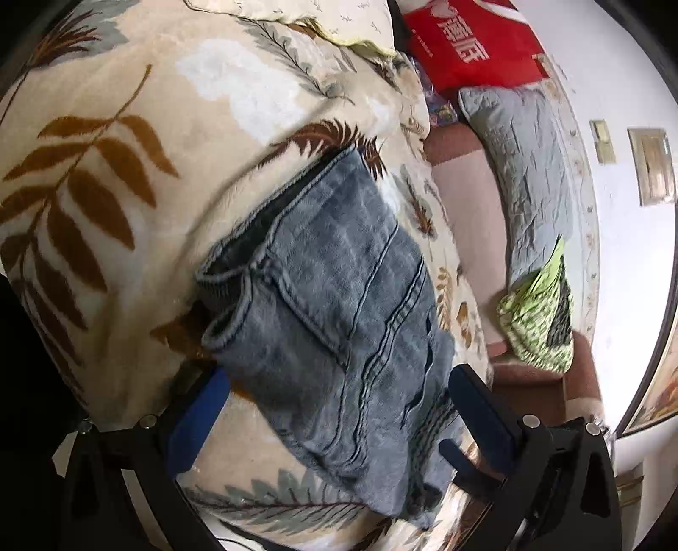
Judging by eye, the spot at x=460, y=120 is 52 cm from the camera.
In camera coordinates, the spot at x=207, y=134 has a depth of 10 cm.
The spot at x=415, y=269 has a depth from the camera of 19 cm.
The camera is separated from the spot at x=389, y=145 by 31 cm.
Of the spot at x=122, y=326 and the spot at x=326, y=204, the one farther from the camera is the spot at x=326, y=204.
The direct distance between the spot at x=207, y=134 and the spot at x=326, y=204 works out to 7 cm.
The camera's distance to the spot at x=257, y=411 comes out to 11 cm.
